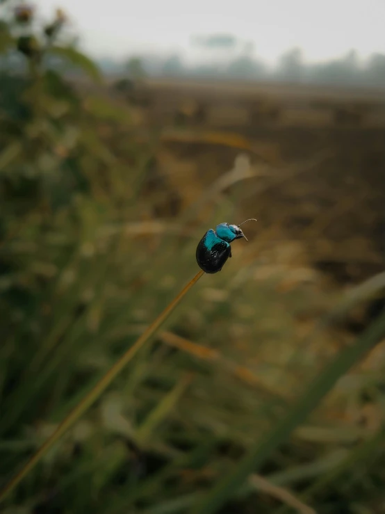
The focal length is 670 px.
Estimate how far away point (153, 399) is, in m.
0.660
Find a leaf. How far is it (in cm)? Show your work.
Pixel: (77, 60)
Edges: (53, 46), (101, 76)
Apparent size = sqrt((101 - 53)**2 + (76 - 46)**2) = 57 px
True size ~ 5.0 cm
Distance = focal length * true size / apparent size = 670 * 5.0 / 57 = 58.8 cm
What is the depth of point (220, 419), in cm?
66.4
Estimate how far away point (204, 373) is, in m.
0.737
